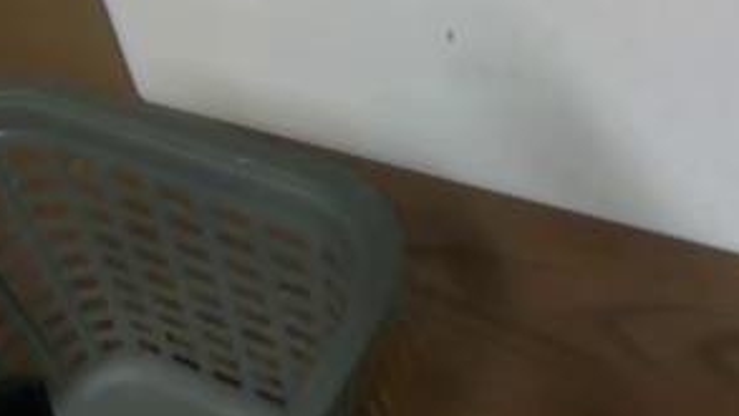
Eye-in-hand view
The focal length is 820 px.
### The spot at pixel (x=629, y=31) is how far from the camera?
0.573 metres

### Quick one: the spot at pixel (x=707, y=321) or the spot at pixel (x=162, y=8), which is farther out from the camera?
the spot at pixel (x=162, y=8)

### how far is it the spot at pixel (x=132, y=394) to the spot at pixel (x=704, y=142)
0.476 metres

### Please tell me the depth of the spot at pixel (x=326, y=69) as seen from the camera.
0.735 metres

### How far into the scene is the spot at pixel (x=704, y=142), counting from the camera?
0.620 metres

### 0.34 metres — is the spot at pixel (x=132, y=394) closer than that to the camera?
no

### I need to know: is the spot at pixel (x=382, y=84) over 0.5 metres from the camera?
yes

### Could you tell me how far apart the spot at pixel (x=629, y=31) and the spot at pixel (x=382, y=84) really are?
0.231 metres

